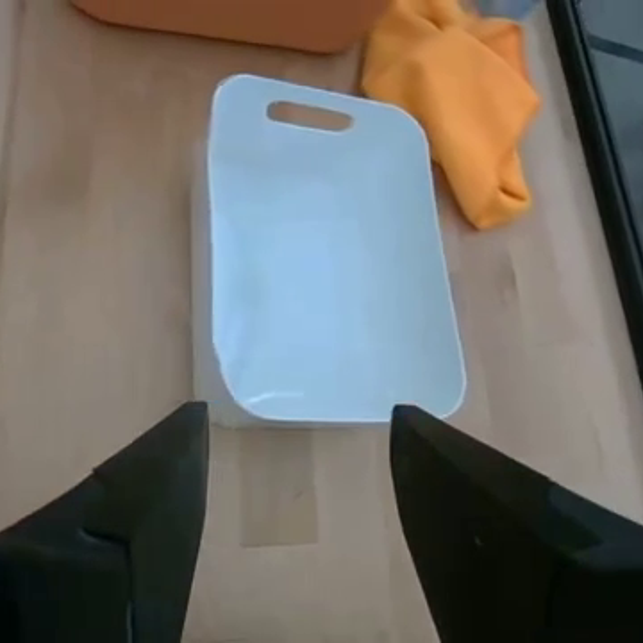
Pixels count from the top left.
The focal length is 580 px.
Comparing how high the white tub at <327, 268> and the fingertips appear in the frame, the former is higher.
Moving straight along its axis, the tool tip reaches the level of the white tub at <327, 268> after 11.5 in.
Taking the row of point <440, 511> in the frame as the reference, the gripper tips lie above it.
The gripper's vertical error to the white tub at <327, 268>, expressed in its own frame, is 1.9 in down.
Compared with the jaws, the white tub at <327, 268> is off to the right.
